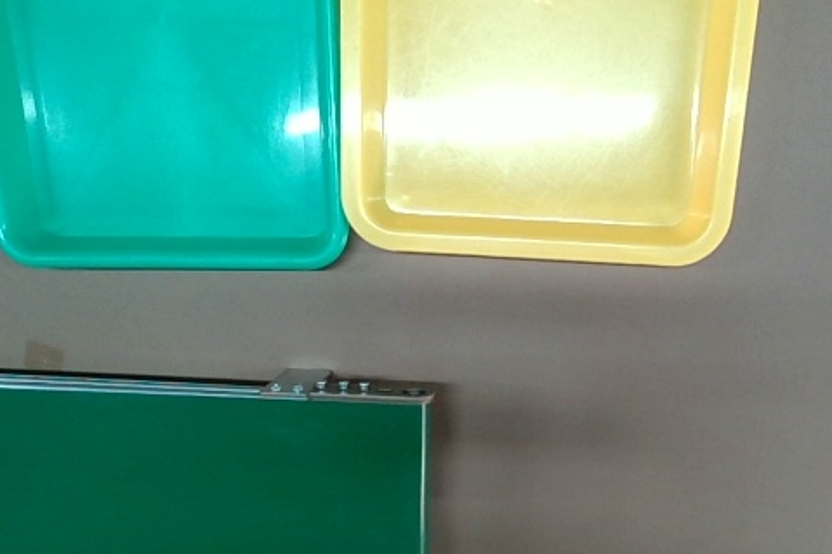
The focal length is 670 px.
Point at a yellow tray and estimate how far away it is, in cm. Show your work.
Pixel: (544, 94)
Opposite edges: (343, 101), (744, 101)
Apparent span = 744 - 343 = 401 px
True span ≈ 26.3 cm
Depth = focal length × true span / apparent span = 670 × 26.3 / 401 = 43.9 cm
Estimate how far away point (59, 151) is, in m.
0.479
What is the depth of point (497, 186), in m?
0.478
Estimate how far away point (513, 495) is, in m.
0.534
